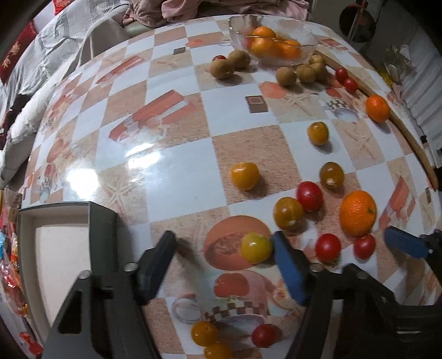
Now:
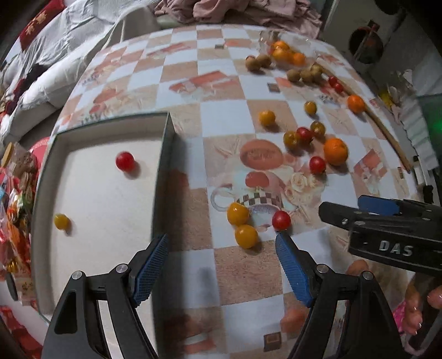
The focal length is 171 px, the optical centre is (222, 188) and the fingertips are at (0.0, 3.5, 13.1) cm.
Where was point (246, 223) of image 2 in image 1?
[217, 340]
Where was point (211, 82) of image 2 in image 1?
[160, 115]
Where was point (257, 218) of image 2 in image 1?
[233, 330]
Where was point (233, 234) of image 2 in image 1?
[203, 352]
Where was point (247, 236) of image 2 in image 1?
[216, 358]
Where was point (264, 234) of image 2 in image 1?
[242, 343]
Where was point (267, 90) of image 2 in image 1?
[246, 110]
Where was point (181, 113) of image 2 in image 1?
[121, 181]
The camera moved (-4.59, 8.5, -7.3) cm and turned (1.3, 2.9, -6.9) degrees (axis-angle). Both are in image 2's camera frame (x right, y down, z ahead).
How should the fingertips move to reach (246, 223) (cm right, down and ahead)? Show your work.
Match in image 1: (217, 340)
Lens distortion: too large to triangulate
Depth by eye ≈ 16.9 cm
Right of the camera = (x - centre x) * depth / focal length = (246 - 222) * 16.9 / 171 = 2.4 cm
Down from the camera = (y - centre y) * depth / focal length = (223 - 188) * 16.9 / 171 = 3.5 cm
Offset = (right, down, depth) - fingertips = (2.4, 3.5, 16.9) - (0.0, 3.5, 13.1) = (2.4, 0.0, 3.8) cm
Between the fingers? no
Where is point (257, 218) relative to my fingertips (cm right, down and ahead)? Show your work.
Match in image 1: (233, 330)
Lens distortion: too large to triangulate
Depth by eye ≈ 17.1 cm
Right of the camera = (x - centre x) * depth / focal length = (257 - 222) * 17.1 / 171 = 3.5 cm
Down from the camera = (y - centre y) * depth / focal length = (218 - 188) * 17.1 / 171 = 3.0 cm
Offset = (right, down, depth) - fingertips = (3.5, 3.0, 17.1) - (0.0, 3.5, 13.1) = (3.5, -0.5, 4.0) cm
Between the fingers? no
